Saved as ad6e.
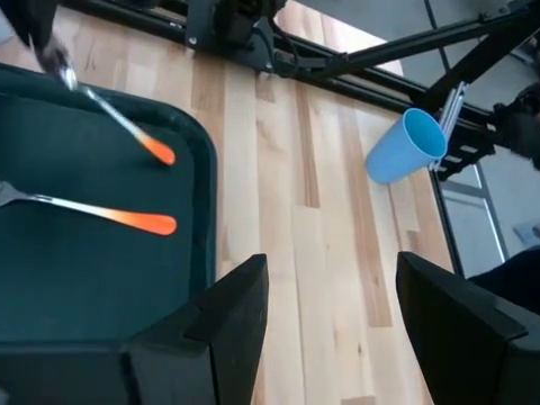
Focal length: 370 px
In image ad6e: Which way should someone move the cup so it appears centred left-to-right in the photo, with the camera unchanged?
left
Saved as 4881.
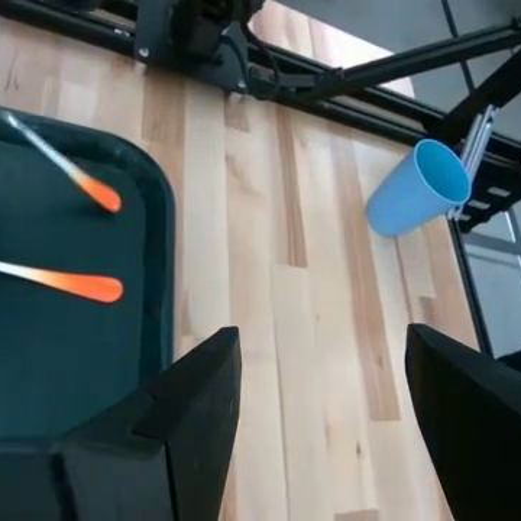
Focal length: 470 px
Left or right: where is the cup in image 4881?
right
